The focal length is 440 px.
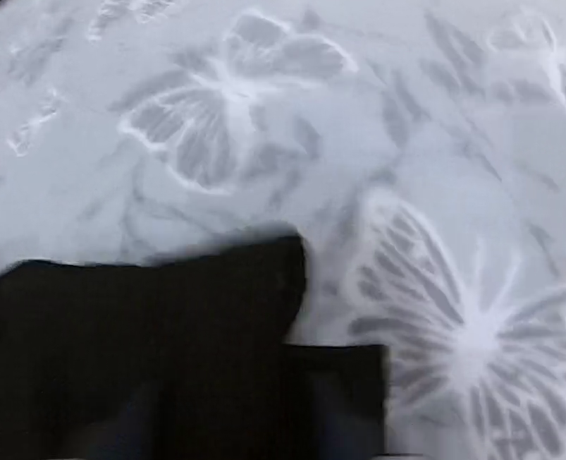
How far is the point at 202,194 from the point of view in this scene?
0.645 ft

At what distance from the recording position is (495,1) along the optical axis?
0.651ft

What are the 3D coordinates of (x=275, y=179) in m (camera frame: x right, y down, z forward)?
(-0.003, -0.022, 0.187)

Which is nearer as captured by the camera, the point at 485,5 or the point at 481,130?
the point at 481,130

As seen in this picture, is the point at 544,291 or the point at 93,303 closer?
the point at 544,291

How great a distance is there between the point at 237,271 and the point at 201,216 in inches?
1.67

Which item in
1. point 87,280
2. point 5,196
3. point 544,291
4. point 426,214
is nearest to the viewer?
point 544,291

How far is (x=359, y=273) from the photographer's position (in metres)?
0.155

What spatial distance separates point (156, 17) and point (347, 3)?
0.159m

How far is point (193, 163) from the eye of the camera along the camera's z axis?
208 mm

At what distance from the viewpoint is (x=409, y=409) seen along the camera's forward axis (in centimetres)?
12.7

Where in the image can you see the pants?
(63, 350)

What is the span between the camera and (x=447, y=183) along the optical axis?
0.159 meters

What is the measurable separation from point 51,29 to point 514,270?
0.495 metres

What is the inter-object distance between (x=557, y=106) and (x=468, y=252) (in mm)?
84

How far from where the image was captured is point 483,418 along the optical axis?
117mm

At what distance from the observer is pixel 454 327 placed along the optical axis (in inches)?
5.29

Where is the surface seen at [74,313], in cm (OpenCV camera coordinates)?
(-9.2, 3.6, 17.4)
